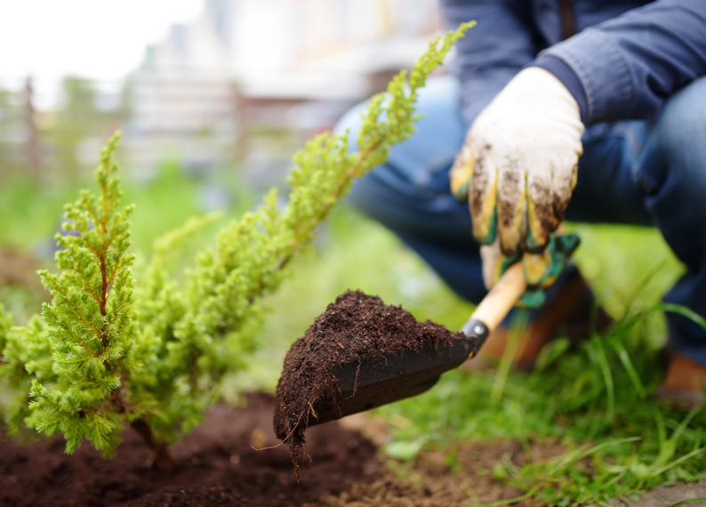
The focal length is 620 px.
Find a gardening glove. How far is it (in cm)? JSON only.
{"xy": [522, 175], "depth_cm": 50.3}
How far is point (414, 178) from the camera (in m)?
0.748
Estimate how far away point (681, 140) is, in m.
0.538
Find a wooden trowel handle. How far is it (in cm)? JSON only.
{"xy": [496, 305], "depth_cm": 50.0}
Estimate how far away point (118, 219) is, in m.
0.399
